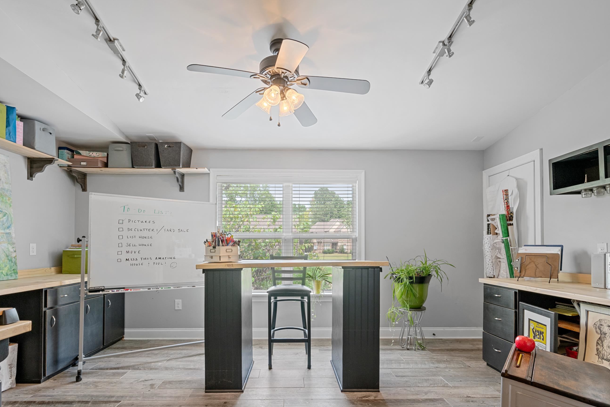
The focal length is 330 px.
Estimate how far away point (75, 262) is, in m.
3.56
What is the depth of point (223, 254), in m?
2.54
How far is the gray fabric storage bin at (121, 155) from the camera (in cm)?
378.3
